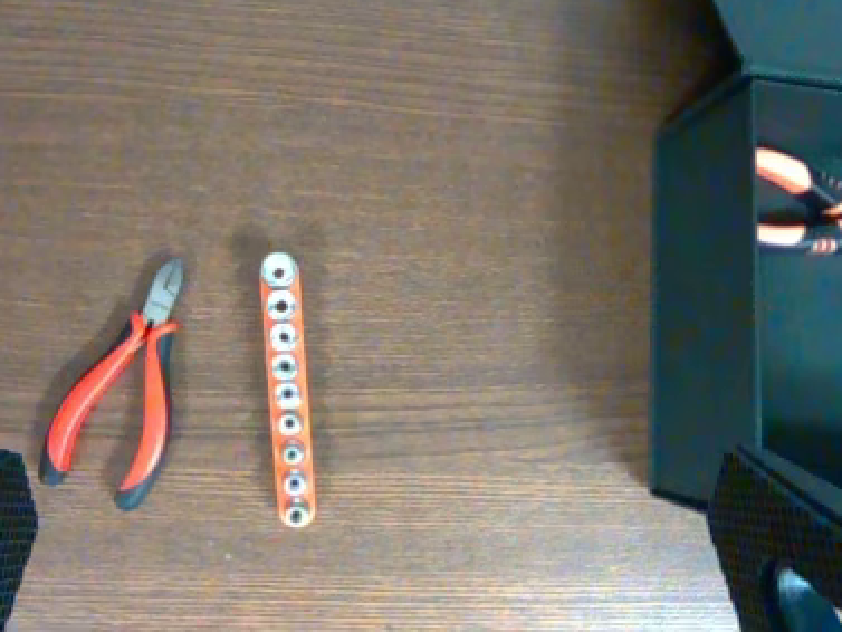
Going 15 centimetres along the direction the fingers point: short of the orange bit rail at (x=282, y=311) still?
Yes.
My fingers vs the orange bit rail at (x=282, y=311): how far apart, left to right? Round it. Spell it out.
Left by four centimetres.
